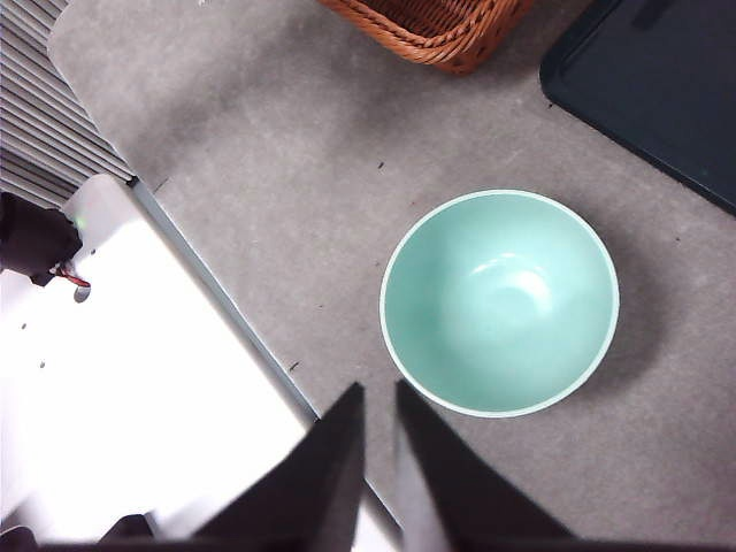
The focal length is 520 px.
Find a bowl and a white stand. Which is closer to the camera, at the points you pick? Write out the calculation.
Bowl: at (500, 303), depth ~ 31.7 cm
White stand: at (151, 380), depth ~ 39.9 cm
Depths: 31.7 < 39.9
Answer: bowl
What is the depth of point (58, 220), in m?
0.47
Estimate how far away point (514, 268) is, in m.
0.32
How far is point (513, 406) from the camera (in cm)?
26.0
